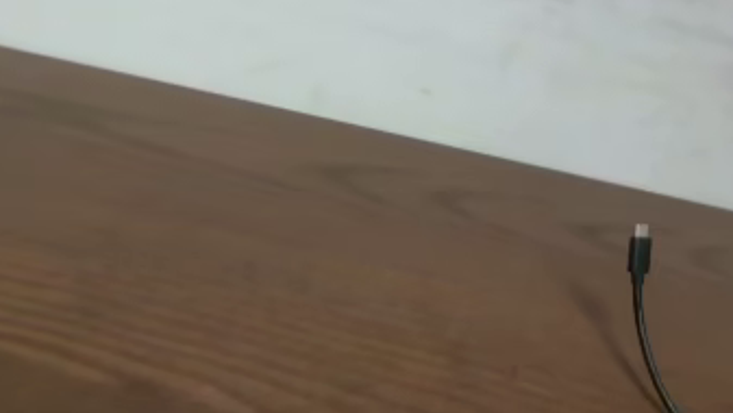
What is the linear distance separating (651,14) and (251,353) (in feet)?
1.37

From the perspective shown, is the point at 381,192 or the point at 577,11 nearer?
the point at 381,192

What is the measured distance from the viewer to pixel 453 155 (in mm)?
608

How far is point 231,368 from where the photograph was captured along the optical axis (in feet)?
1.10

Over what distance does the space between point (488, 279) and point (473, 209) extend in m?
0.09

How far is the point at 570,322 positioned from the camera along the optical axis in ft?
1.41

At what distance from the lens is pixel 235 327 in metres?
0.36

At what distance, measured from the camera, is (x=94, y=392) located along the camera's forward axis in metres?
0.30

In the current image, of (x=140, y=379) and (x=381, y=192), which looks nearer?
(x=140, y=379)

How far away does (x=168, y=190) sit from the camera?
18.15 inches

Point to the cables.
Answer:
(647,351)

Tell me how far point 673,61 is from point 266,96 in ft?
1.11

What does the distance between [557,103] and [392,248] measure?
0.23 m

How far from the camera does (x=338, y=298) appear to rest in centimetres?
40.0

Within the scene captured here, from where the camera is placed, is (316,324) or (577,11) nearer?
(316,324)

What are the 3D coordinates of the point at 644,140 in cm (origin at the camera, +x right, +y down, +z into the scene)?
(23.8, -5.6, 61.3)

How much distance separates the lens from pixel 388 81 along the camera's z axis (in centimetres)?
60.2

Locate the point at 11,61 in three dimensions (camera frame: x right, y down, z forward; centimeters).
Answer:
(-29.6, -12.0, 58.5)
